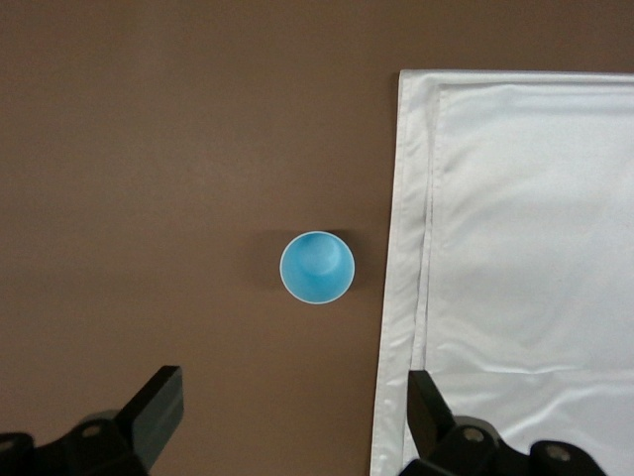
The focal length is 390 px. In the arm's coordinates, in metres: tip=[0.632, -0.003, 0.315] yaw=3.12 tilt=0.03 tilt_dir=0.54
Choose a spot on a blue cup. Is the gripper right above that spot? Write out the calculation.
Blue cup: at (318, 262)
Spot straight below the gripper: (319, 265)
Error right in the image ≈ -0.001 m
Error up in the image ≈ 0.005 m
Image right, in the arm's axes = (cos(yaw), sin(yaw)) = (cos(3.12), sin(3.12)) = (-1.000, 0.022)
Image up, in the arm's axes = (-sin(yaw), cos(yaw)) = (-0.022, -1.000)
Move = error right × image right + error up × image up = -0.001 × (-1.000, 0.022) + 0.005 × (-0.022, -1.000) = (0.001, -0.005) m
New position = tip + move = (0.632, -0.003) + (0.001, -0.005) = (0.633, -0.008) m
Distance to move = √(0.001² + (-0.005)²) = 0.005 m
Lined up (within 0.02 m)? 0.005 < 0.02, so yes
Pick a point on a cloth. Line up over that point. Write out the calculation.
Cloth: at (509, 280)
Spot straight below the gripper: (319, 265)
Error right in the image ≈ 0.237 m
Error up in the image ≈ -0.022 m
Image right, in the arm's axes = (cos(yaw), sin(yaw)) = (cos(3.12), sin(3.12)) = (-1.000, 0.022)
Image up, in the arm's axes = (-sin(yaw), cos(yaw)) = (-0.022, -1.000)
Move = error right × image right + error up × image up = 0.237 × (-1.000, 0.022) + (-0.022) × (-0.022, -1.000) = (-0.237, 0.027) m
New position = tip + move = (0.632, -0.003) + (-0.237, 0.027) = (0.395, 0.024) m
Distance to move = √((-0.237)² + 0.027²) = 0.239 m
Lined up before the move (within 0.02 m)? 0.239 ≥ 0.02, so no
